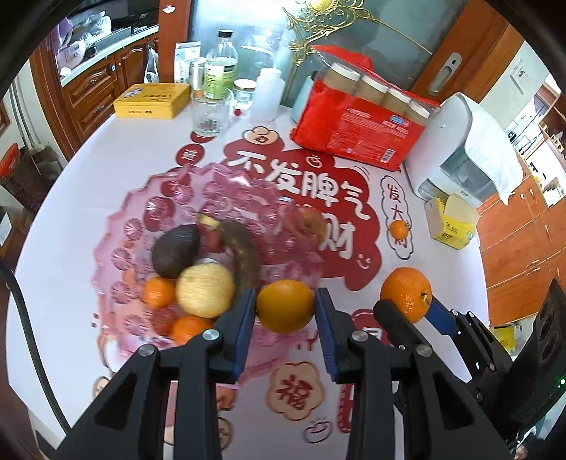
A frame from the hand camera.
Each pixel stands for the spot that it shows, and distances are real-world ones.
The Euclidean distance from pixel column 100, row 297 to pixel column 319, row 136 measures 17.8 in.
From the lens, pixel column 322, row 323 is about 3.8 in away.
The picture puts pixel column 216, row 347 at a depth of 2.8 in.
